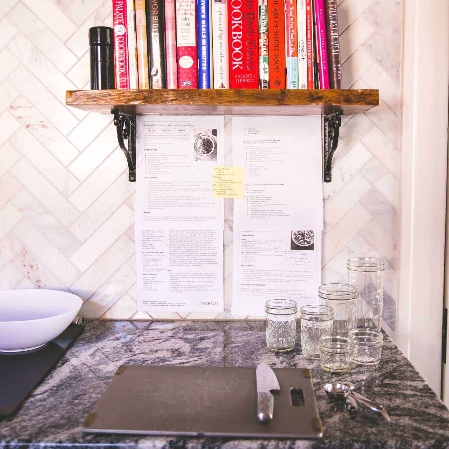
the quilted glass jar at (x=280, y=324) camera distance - 1.45 m.
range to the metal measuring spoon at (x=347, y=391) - 1.26 m.
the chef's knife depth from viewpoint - 1.24 m.
